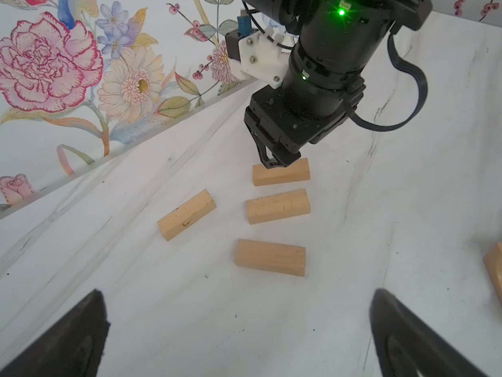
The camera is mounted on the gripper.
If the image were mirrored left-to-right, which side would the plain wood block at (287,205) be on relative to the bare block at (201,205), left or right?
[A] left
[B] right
A
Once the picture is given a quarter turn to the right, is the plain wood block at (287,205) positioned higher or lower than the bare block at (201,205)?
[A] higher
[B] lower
B
